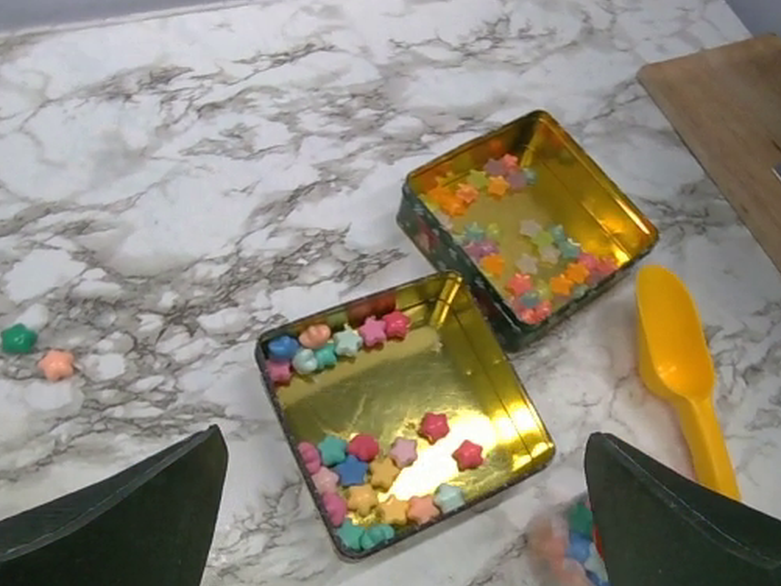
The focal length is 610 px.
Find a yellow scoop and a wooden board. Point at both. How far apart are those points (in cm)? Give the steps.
Yellow scoop: pixel (674, 360), depth ≈ 50.7 cm
Wooden board: pixel (744, 103), depth ≈ 69.3 cm
Gap across the image ≈ 33.6 cm
Depth gap = 69.3 - 50.7 = 18.6 cm
Straight-line distance = √(gap across the image² + depth gap²) = √(33.6² + 18.6²) = 38.4 cm
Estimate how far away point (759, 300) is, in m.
0.603
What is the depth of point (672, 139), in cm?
66.4
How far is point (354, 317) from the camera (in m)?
0.482
